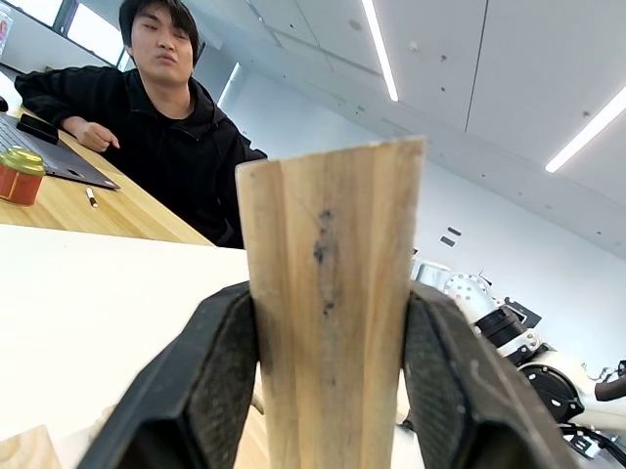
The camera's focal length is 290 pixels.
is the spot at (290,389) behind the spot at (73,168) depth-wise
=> no
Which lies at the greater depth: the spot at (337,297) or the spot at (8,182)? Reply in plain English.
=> The spot at (8,182), it's more distant.
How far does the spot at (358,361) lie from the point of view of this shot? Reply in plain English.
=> Roughly 79 mm.
